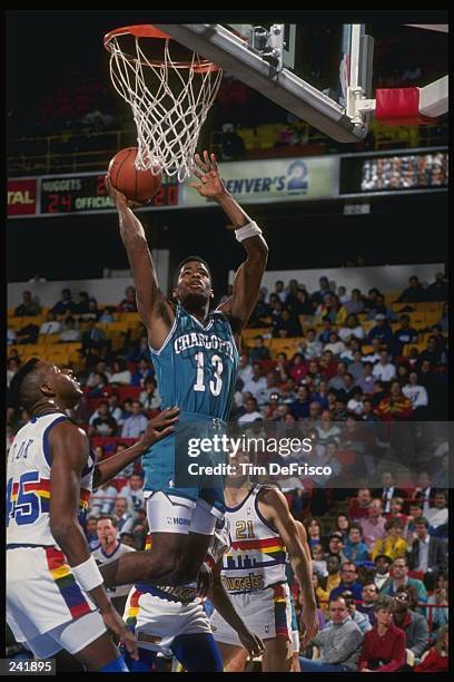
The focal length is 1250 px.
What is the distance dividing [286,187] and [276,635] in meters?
9.27

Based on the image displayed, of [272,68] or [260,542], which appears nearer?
[272,68]

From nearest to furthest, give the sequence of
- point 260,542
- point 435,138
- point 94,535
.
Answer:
point 260,542, point 94,535, point 435,138

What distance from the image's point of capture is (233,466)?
7738 millimetres

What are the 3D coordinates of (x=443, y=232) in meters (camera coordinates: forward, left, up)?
(17.70, -3.08, 1.54)

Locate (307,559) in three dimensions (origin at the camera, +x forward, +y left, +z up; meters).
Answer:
(7.97, -0.52, -1.40)

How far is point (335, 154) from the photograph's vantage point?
16109 millimetres

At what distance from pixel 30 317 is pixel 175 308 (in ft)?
32.5

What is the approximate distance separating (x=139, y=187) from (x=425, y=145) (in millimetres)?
9545

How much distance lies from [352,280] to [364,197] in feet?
3.82

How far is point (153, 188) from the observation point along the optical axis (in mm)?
7355

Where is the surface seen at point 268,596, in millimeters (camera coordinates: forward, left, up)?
(8117, -272, -1664)

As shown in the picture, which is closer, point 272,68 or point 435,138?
point 272,68

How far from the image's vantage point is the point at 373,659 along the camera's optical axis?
8.86 m

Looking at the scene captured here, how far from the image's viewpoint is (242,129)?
698 inches

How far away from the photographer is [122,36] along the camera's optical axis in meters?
7.68

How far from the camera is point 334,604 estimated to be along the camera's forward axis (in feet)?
30.5

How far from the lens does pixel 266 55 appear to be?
264 inches

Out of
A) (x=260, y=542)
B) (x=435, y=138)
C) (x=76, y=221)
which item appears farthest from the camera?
(x=76, y=221)

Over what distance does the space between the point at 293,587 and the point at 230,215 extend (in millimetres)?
3794

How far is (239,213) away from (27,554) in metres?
2.58

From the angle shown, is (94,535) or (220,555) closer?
(220,555)

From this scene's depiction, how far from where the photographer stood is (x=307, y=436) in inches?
416
